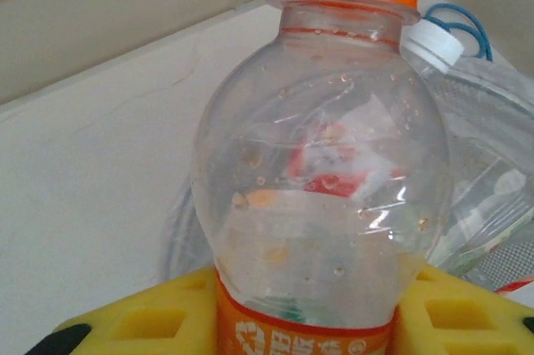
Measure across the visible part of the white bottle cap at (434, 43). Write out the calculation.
Actual size ≈ 1.9 cm
Opposite edges: (424, 59), (443, 29)
Size in pixels = √((443 - 424)² + (59 - 29)²) = 36 px
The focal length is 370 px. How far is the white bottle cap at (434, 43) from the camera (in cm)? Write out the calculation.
Depth = focal length × actual size / size in pixels = 370 × 1.9 / 36 = 19.5 cm
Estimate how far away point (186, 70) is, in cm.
53.6
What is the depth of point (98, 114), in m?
0.487
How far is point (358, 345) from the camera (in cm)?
6.0
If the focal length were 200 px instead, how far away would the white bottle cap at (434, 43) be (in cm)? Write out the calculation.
Depth = focal length × actual size / size in pixels = 200 × 1.9 / 36 = 10.6 cm
